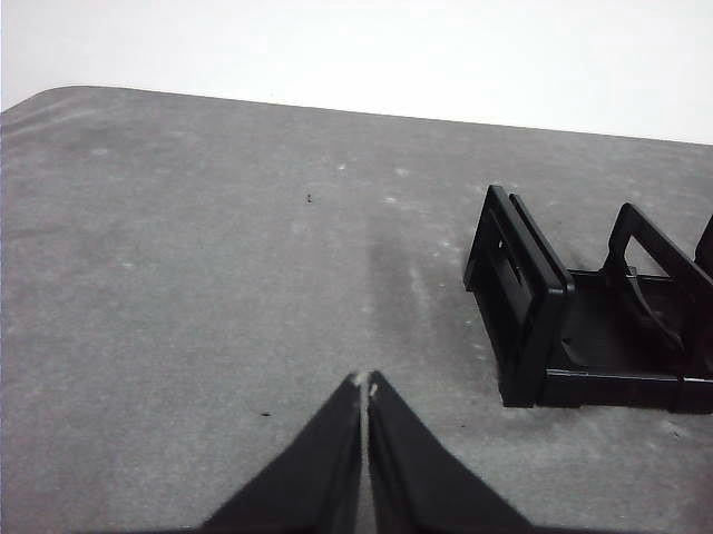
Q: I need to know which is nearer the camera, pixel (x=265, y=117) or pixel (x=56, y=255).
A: pixel (x=56, y=255)
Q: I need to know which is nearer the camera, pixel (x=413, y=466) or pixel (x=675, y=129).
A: pixel (x=413, y=466)
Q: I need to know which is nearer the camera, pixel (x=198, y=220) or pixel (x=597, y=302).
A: pixel (x=597, y=302)
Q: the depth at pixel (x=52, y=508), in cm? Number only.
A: 20.5
